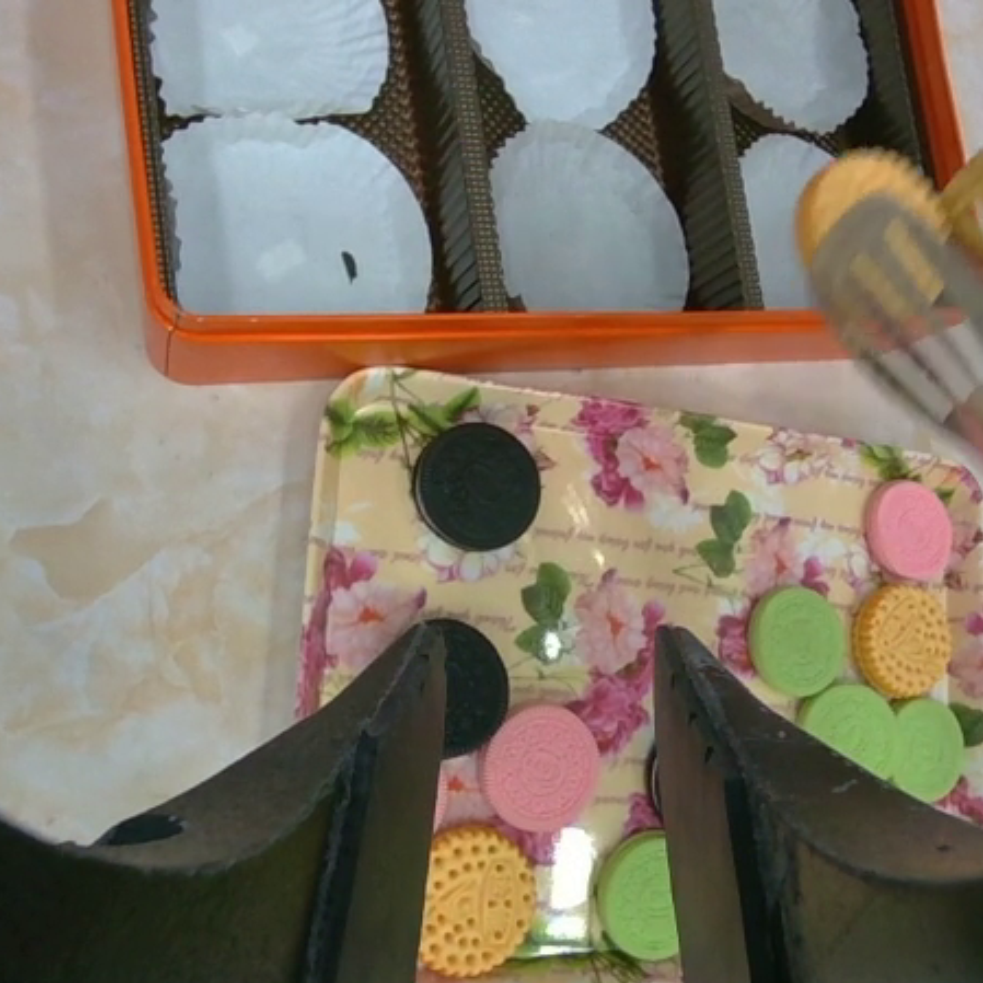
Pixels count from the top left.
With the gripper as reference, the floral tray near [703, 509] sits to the right.
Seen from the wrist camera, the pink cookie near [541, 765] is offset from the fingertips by 0.2 cm left.
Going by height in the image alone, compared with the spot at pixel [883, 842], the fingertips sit higher.
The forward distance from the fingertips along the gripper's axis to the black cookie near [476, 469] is 15.2 cm.
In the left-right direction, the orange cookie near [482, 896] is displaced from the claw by 2.2 cm left.
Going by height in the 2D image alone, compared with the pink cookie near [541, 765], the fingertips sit higher.
